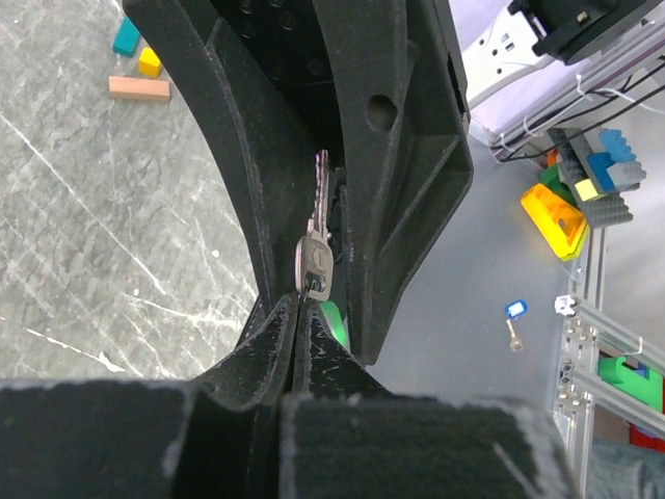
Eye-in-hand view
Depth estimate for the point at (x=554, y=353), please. 75.8 cm.
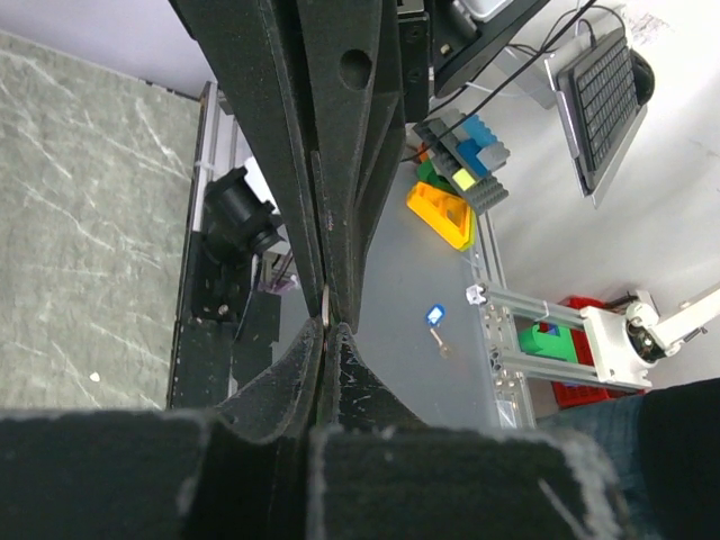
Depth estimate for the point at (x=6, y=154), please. 53.9 cm.
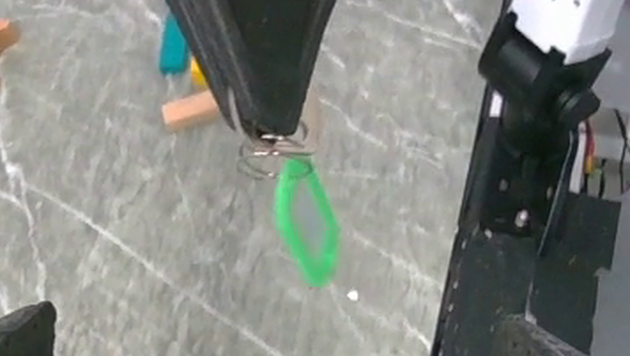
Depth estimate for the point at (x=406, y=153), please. 70.9 cm.
